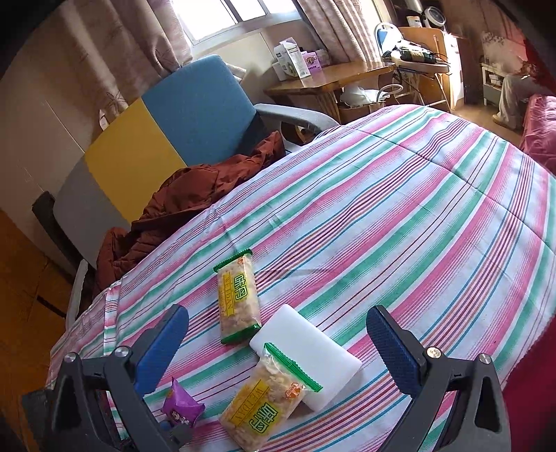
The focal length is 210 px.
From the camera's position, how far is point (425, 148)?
10.86 inches

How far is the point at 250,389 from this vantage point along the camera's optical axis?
147mm

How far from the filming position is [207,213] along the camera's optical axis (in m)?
0.40

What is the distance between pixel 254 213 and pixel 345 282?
0.19 metres

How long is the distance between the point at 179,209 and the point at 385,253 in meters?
0.46

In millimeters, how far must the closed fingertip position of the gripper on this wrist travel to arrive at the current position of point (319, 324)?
89

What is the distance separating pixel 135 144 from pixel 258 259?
80.9 cm

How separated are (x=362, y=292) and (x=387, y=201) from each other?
0.13 meters

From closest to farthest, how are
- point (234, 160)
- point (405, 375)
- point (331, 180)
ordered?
1. point (405, 375)
2. point (331, 180)
3. point (234, 160)

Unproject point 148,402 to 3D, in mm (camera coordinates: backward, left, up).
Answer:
(-194, 177, -220)

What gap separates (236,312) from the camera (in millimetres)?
219

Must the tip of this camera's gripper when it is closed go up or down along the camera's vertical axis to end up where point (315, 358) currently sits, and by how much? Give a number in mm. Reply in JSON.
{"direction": "down", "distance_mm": 59}

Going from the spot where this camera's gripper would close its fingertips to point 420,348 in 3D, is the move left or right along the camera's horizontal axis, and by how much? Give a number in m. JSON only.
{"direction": "right", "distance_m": 0.057}

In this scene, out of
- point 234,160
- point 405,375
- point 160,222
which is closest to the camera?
point 405,375

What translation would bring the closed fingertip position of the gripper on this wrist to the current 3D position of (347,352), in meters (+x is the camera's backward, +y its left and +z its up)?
(-0.024, -0.057, -0.053)

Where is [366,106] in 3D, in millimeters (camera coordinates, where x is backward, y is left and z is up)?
(-714, -383, 585)

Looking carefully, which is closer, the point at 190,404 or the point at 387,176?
the point at 190,404

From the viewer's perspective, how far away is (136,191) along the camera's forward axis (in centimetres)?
76.0

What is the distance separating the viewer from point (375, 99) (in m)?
0.70

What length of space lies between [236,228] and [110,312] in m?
0.36

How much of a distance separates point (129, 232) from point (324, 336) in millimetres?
579

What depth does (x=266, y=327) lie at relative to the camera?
0.20 metres

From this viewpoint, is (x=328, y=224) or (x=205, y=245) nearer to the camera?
(x=328, y=224)

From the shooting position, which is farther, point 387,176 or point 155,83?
point 155,83

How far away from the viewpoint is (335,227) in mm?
260

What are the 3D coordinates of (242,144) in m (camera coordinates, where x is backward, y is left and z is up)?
(-0.829, 0.144, 0.421)

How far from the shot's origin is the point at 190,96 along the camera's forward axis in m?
0.67
